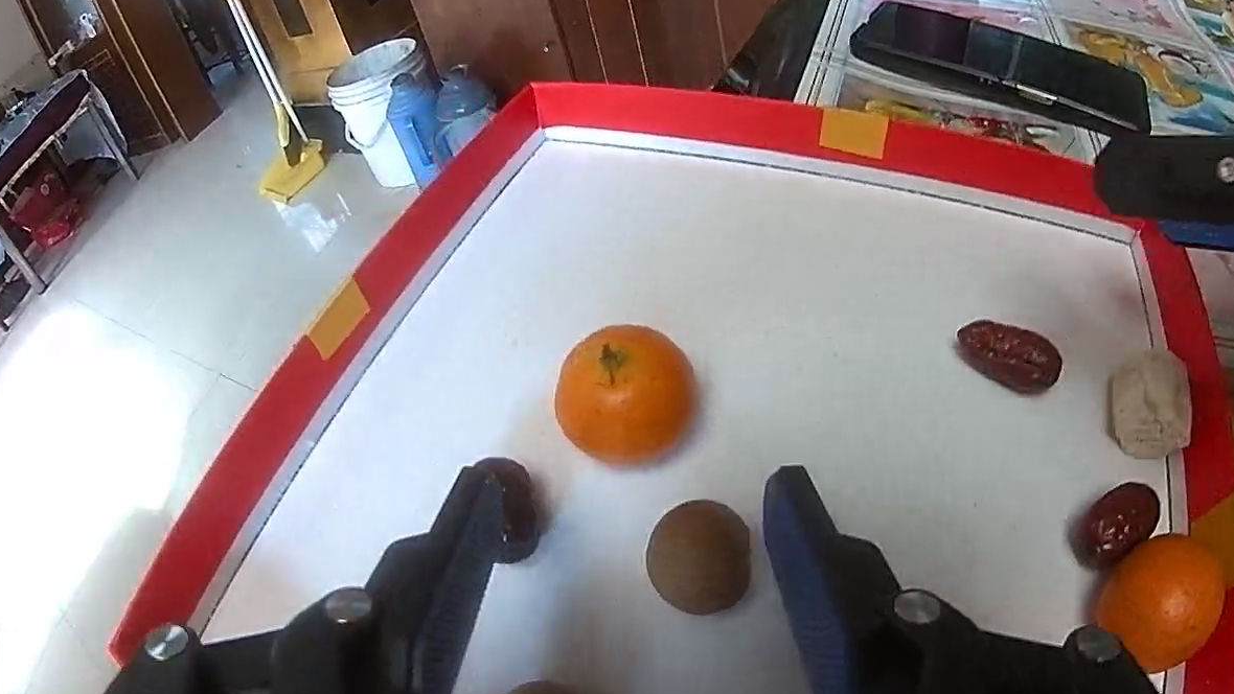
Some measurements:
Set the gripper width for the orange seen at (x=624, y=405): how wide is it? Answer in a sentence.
I'd estimate 1.3 in.
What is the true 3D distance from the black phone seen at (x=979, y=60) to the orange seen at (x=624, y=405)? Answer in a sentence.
The distance is about 10.8 in.
